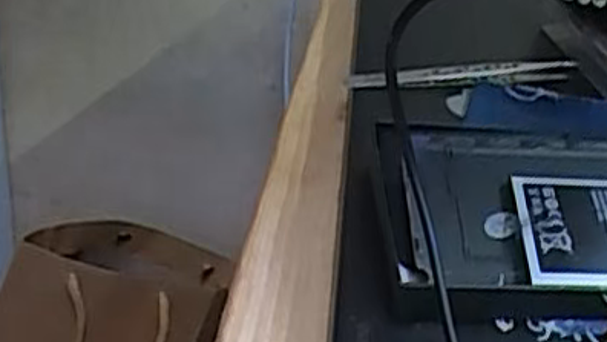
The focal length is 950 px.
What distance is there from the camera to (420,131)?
1.324 ft

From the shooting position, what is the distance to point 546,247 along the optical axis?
1.170 ft

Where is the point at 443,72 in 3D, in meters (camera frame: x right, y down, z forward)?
(0.073, -0.051, 0.489)

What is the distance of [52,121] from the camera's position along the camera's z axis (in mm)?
1040

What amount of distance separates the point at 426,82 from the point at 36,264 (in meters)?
0.444

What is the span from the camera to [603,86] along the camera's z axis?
48.5cm

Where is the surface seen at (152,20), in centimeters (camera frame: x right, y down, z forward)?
(-14.2, -14.2, 90.8)

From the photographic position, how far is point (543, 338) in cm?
35.1

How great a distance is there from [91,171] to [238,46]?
0.204m

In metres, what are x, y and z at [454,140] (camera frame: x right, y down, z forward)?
(0.063, -0.013, 0.396)

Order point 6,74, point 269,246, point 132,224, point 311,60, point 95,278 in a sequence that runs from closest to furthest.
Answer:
point 269,246, point 311,60, point 95,278, point 132,224, point 6,74

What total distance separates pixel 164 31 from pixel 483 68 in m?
0.456

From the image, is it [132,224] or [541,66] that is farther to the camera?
[132,224]

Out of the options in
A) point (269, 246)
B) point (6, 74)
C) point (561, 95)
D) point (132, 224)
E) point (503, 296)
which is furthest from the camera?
point (6, 74)

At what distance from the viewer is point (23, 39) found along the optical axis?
947 mm

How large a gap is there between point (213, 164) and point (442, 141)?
559 millimetres

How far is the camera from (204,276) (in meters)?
0.947

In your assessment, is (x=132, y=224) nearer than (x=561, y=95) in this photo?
No

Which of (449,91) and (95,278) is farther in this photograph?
(95,278)

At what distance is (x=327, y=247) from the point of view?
403mm

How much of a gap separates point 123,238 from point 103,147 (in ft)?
0.311

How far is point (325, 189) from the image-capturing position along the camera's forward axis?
0.442m

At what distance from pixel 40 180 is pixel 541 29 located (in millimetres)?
566
